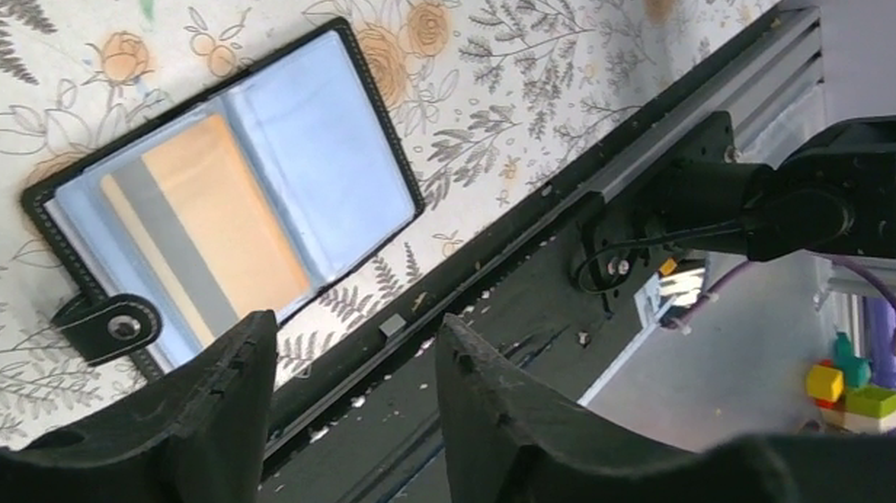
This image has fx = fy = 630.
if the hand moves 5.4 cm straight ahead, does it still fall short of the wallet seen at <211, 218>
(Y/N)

Y

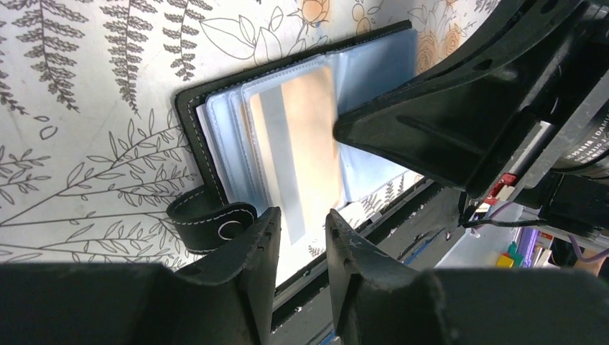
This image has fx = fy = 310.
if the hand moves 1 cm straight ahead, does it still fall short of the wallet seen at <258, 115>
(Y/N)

Y

